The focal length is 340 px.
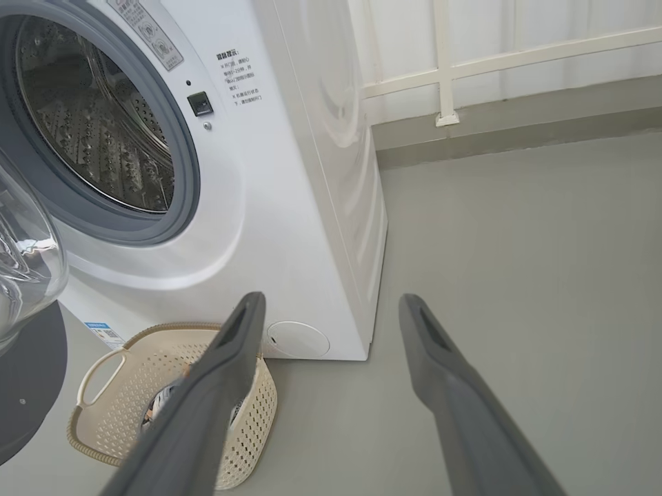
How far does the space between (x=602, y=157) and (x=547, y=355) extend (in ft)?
2.00

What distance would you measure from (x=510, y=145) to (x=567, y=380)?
68.1cm

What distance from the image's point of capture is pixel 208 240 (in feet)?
1.51

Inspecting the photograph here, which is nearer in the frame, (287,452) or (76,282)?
(287,452)

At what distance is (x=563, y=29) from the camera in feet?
2.85

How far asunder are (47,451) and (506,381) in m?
0.80

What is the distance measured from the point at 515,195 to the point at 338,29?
1.862ft

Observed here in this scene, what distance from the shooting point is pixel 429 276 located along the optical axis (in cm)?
68.1

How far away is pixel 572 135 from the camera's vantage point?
0.89 meters

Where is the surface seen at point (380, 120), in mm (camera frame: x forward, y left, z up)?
(1128, -164, 421)

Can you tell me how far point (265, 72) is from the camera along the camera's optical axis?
0.29m

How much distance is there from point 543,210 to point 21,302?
0.88 metres

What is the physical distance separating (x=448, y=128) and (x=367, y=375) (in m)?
0.78

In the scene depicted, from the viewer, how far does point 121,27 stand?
0.990 ft

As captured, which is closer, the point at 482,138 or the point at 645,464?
the point at 645,464

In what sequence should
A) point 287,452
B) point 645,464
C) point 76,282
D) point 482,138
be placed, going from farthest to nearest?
point 482,138, point 76,282, point 287,452, point 645,464

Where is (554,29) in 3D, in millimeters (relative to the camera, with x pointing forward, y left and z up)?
(874, -580, 568)

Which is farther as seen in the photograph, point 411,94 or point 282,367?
point 411,94

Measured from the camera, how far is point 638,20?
2.683 feet

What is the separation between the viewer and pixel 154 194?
1.810 ft

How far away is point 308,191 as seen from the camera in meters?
0.36

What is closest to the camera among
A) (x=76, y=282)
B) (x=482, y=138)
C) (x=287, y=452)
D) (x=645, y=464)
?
(x=645, y=464)

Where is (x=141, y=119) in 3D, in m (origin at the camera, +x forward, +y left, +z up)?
(0.622, 0.357, 0.242)
